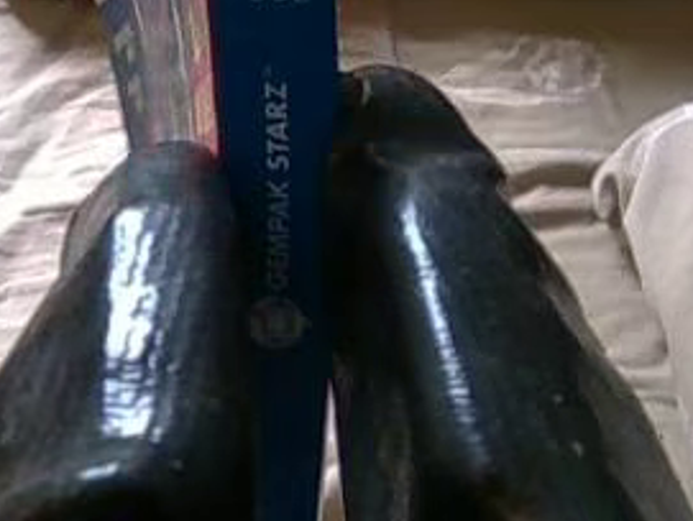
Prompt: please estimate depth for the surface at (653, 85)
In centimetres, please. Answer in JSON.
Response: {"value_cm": 75.8}

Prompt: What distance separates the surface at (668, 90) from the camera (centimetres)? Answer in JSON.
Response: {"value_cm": 75.5}

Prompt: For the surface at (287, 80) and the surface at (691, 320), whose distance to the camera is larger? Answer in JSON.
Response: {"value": "surface at (691, 320)"}

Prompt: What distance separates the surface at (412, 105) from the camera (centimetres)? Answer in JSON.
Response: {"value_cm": 8.5}

